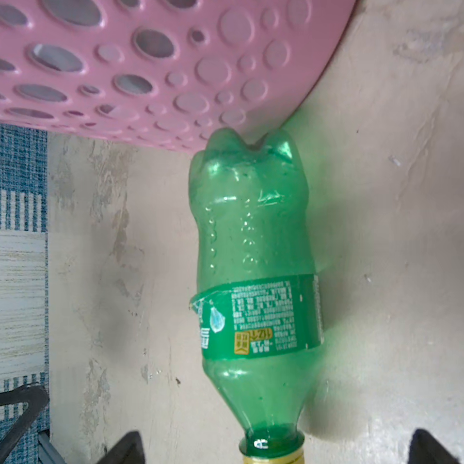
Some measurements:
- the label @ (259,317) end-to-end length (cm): 5.5
